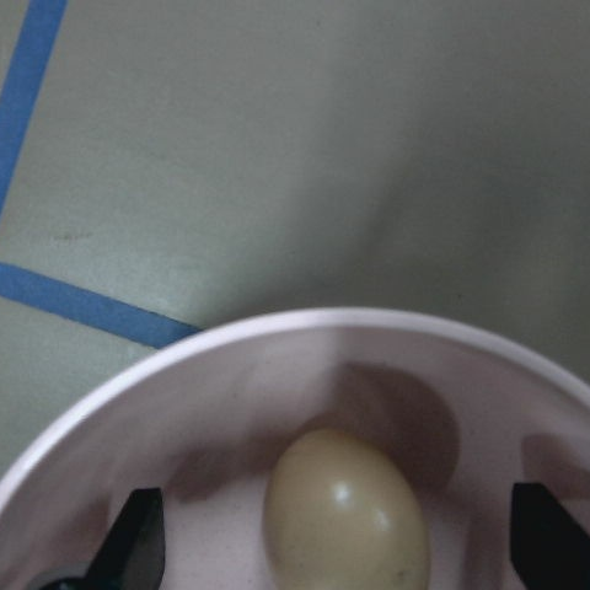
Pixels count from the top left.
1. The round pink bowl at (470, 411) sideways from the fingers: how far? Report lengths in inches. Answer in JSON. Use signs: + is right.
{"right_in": 1.4}
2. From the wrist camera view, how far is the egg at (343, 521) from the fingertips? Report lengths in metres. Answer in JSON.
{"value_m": 0.020}
